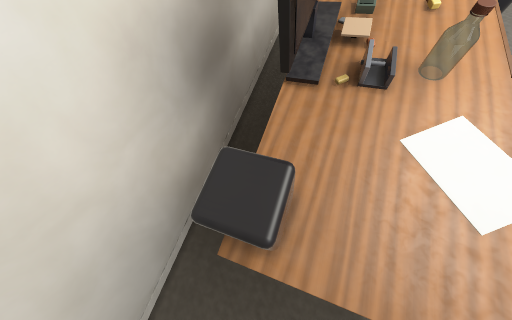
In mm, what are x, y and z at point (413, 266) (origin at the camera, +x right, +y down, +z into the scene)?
(381, 258, 464)

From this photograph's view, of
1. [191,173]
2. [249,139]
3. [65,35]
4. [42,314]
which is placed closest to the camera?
[65,35]

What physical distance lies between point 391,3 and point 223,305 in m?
1.80

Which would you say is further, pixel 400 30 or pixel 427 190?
pixel 400 30

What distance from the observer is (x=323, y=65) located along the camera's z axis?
2.518 ft

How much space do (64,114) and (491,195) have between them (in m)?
1.18

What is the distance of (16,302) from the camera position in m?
0.55

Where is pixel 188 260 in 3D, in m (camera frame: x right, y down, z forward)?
(-0.436, 0.649, 1.239)

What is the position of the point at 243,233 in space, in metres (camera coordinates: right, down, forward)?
(-0.023, 0.132, 0.346)

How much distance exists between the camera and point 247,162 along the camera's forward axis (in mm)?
406

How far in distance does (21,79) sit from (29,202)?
31.8 centimetres

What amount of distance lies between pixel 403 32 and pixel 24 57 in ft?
4.14

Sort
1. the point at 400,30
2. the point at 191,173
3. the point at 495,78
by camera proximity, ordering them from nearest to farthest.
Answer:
the point at 495,78, the point at 400,30, the point at 191,173

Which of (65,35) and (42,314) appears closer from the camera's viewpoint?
(65,35)

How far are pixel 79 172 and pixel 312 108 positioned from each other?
0.81 metres

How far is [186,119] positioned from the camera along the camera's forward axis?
3.419 feet

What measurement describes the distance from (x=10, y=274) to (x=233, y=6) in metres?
1.54

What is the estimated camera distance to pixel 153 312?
1.14 meters

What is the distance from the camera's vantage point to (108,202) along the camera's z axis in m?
0.73

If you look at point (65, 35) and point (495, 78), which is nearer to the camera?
point (65, 35)

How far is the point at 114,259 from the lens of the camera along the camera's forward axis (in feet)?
2.69

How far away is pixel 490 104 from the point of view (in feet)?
2.02

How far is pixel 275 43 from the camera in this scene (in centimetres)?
206.7
